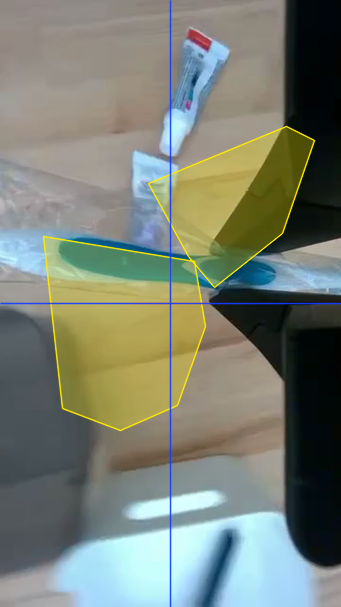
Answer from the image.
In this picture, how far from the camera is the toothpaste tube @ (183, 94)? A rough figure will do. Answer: 232mm.
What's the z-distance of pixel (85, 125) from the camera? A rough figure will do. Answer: 244mm.
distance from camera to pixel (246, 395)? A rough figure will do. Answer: 247mm.
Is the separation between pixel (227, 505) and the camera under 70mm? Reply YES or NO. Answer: NO.
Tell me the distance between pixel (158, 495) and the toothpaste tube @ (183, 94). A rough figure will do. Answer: 283mm.
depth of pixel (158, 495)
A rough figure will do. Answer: 192mm.
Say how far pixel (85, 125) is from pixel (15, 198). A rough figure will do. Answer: 81mm.
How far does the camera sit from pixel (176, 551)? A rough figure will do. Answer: 236mm.
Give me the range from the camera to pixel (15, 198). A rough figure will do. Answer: 238mm.
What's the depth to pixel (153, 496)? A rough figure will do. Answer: 192mm.
